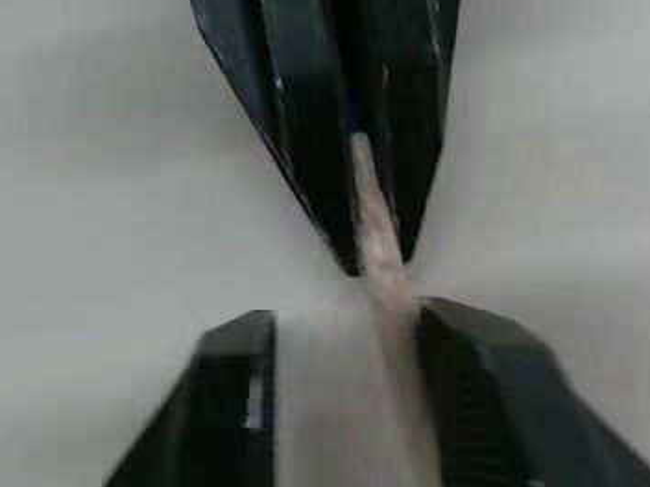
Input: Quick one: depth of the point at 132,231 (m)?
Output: 0.12 m or so.
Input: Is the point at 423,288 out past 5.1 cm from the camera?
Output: Yes.
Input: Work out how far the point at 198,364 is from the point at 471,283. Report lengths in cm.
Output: Roughly 5 cm.
